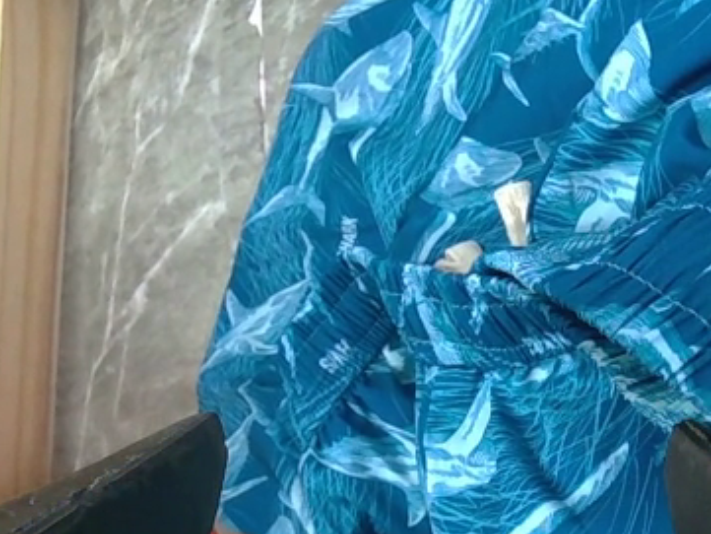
- farther target (pixel (345,473), pixel (258,395)): Pixel (258,395)
- shorts in view: 1
